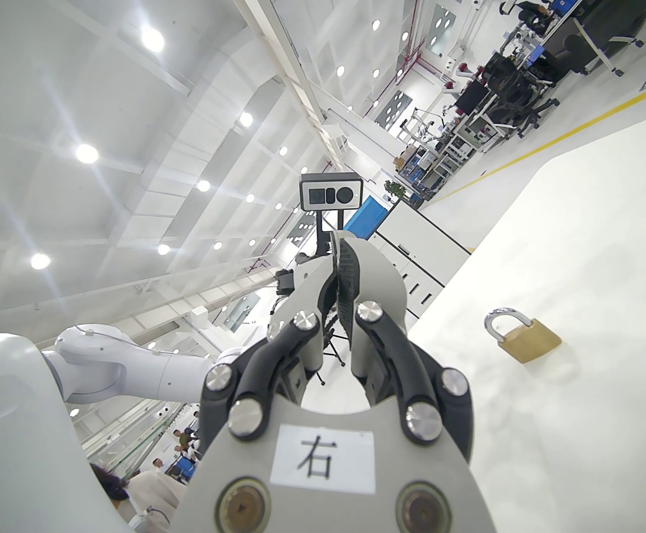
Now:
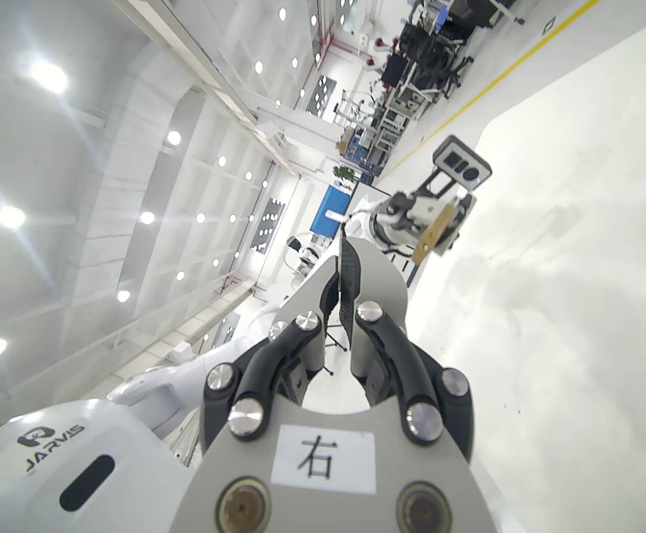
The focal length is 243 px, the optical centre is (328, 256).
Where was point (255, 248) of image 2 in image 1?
[291, 239]
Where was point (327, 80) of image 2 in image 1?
[403, 96]
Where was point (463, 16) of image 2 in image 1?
[557, 56]
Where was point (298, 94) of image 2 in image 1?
[371, 104]
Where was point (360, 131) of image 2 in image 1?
[422, 152]
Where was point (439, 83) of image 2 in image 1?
[516, 119]
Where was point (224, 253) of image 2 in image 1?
[262, 236]
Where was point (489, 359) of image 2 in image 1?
hidden
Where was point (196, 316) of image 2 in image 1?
[216, 288]
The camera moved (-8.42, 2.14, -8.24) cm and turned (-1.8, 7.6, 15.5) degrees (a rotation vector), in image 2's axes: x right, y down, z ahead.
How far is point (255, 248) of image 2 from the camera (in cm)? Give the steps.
In image 1: (291, 239)
Lens distortion: small
Corrected for the turn = (291, 239) rotated by (1.8, -7.6, -15.5) degrees = (253, 246)
Disparity in x = 253 - 255 = -2 px, too small to triangulate
Estimated depth ≈ 650.1 cm
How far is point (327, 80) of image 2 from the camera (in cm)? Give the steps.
In image 1: (403, 96)
Lens distortion: small
Corrected for the turn = (403, 96) rotated by (1.8, -7.6, -15.5) degrees = (325, 78)
Disparity in x = 325 - 327 = -2 px, too small to triangulate
Estimated depth ≈ 613.7 cm
